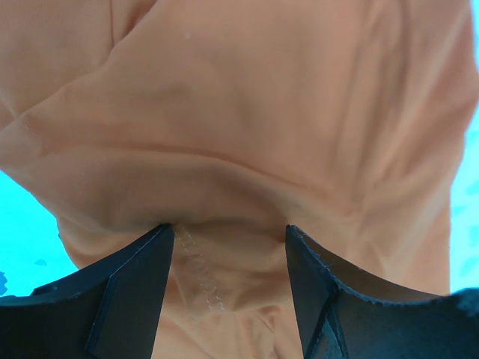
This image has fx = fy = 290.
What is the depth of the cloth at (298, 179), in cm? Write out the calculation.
True size ≈ 22.4 cm
Edges: (13, 179), (453, 179)
Size in the image = 453 - 13 = 440 px
Depth = focal length * true size / size in the image = 290 * 22.4 / 440 = 14.8 cm
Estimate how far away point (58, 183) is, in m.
0.131
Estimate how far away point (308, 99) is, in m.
0.143
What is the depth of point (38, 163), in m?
0.129
